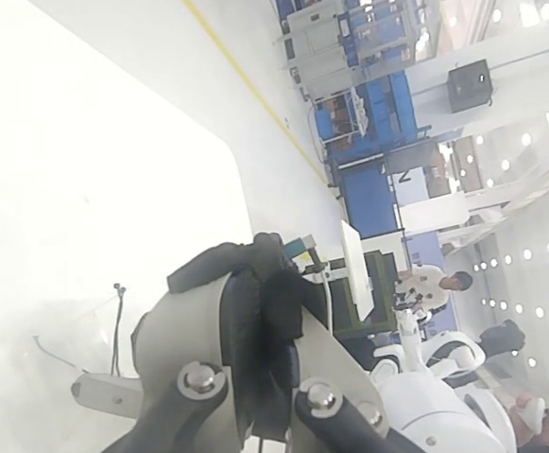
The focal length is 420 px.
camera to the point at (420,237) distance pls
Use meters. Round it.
6.37 meters
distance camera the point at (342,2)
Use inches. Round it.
219 inches
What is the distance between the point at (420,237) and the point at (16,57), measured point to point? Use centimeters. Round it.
646 centimeters
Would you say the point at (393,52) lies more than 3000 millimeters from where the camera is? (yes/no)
yes
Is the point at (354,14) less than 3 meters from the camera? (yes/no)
no
